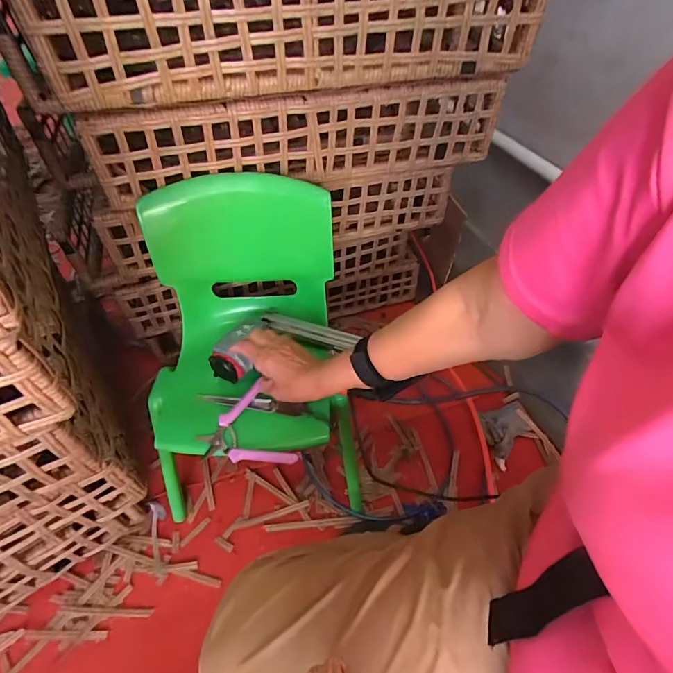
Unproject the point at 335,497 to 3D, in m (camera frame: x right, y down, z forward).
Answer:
(-0.002, 0.316, 0.803)

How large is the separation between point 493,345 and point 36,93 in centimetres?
62.4

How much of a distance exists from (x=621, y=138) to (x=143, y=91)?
20.27 inches

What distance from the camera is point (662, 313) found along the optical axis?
194mm

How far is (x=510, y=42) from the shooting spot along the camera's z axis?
577 mm

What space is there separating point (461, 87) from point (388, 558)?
664 mm

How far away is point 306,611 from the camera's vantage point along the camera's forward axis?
33.7cm

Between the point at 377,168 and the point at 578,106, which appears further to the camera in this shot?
the point at 578,106

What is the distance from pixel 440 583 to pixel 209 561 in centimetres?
55.3

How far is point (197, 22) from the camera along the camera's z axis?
46.3 cm

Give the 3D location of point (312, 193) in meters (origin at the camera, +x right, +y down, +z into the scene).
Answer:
(-0.036, -0.213, 0.609)

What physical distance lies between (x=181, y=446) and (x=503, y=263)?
51.2cm

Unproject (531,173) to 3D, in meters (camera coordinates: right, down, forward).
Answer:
(0.524, -0.438, 1.105)

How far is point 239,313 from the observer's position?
2.465ft

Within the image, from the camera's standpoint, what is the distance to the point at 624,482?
0.620 ft

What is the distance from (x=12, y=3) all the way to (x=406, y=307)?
940 mm

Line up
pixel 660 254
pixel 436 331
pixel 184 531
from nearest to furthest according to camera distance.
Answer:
pixel 660 254, pixel 436 331, pixel 184 531

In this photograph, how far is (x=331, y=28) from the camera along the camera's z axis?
0.511m

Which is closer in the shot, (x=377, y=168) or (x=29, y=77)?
(x=29, y=77)

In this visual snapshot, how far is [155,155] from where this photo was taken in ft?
1.917

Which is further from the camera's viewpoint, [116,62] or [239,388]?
[239,388]

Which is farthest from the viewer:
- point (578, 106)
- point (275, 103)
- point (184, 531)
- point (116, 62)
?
point (578, 106)

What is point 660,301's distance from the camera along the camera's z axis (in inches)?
7.60
